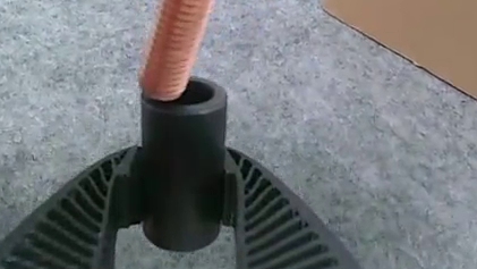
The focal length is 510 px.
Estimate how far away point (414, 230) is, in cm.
24.2
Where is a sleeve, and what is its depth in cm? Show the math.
Location: (182, 164)
Edge pixels: (139, 161), (225, 166)
Size in pixels = √((225 − 139)² + (166 − 161)²) = 86 px
True size ≈ 2.0 cm
Distance = focal length × true size ÷ size in pixels = 510 × 2.0 ÷ 86 = 11.9 cm
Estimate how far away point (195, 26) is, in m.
0.10
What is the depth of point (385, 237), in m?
0.24
